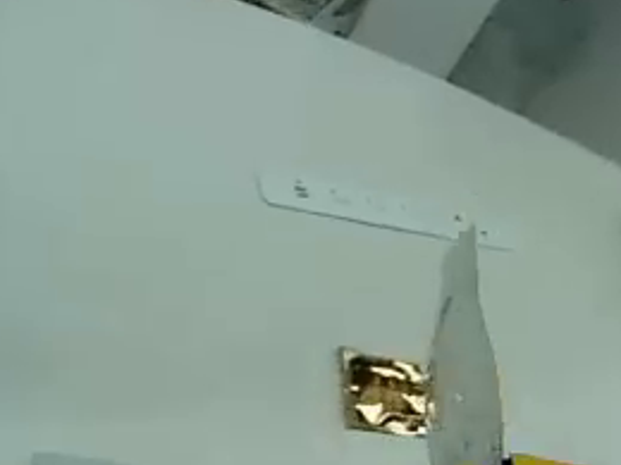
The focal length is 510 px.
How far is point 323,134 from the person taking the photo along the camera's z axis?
0.590 meters

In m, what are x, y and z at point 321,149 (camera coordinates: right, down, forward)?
(0.010, -0.092, 0.559)

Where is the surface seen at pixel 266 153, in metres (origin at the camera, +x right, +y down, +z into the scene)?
(-0.046, -0.077, 0.501)

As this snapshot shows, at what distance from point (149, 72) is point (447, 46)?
2773 mm

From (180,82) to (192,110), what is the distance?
62 mm

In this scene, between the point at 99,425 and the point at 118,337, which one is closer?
the point at 99,425

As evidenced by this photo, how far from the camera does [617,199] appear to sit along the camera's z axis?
1008 mm

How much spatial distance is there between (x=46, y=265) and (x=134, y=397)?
104 mm

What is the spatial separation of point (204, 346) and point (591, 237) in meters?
0.671

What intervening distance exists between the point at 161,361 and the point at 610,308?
0.535 metres

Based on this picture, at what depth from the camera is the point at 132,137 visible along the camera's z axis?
0.429 meters

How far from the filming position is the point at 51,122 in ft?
1.294

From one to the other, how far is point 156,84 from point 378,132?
0.306 meters

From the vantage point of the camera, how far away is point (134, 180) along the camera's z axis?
0.388 meters

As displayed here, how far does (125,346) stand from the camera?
274mm

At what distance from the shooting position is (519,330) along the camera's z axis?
43.6 centimetres

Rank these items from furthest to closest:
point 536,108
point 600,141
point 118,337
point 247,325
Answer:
1. point 536,108
2. point 600,141
3. point 247,325
4. point 118,337

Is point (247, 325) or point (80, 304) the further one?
point (247, 325)

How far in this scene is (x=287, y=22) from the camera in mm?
899

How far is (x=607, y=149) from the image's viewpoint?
2538 mm

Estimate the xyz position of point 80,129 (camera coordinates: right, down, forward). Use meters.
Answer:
(-0.208, -0.085, 0.405)

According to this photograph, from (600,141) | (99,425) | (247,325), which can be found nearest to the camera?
(99,425)

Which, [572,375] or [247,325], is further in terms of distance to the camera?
[572,375]
